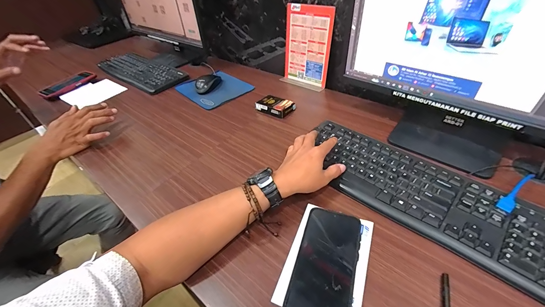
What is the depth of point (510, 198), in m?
0.372
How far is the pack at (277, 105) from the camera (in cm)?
65.5
